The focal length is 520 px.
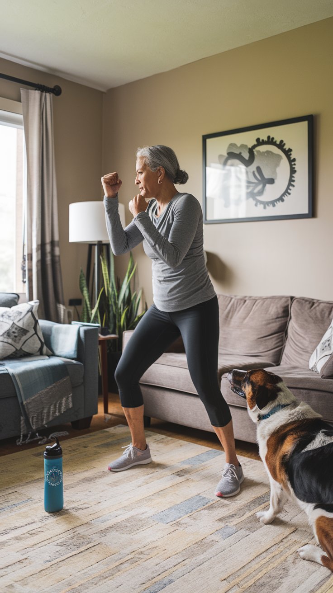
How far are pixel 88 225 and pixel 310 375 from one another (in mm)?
1967

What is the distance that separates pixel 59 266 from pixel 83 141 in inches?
47.0

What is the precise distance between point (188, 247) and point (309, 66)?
2.00m

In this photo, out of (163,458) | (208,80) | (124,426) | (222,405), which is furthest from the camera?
(208,80)

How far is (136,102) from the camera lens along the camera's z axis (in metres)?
4.46

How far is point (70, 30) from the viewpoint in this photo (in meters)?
3.47

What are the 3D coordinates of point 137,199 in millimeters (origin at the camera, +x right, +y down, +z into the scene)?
(-123, -410, 2195)

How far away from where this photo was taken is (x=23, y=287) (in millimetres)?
4152

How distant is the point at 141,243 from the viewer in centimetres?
446

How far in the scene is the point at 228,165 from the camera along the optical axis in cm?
382

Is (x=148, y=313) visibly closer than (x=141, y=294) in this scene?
Yes

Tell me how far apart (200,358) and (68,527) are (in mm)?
830

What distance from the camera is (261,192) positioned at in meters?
3.65

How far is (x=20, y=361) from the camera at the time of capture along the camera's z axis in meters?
3.06

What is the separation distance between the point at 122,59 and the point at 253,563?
11.7 ft

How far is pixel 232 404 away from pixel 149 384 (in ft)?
2.11

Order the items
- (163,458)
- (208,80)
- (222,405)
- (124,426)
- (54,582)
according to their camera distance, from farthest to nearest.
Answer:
(208,80)
(124,426)
(163,458)
(222,405)
(54,582)

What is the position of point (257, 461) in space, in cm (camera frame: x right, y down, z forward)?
(46, 84, 264)

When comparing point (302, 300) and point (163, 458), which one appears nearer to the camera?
point (163, 458)

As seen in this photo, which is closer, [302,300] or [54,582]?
[54,582]

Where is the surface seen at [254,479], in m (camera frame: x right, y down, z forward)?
(0.41, 0.84, 2.40)

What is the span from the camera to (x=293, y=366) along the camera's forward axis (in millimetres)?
3035

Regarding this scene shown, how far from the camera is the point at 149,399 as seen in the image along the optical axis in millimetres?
3219
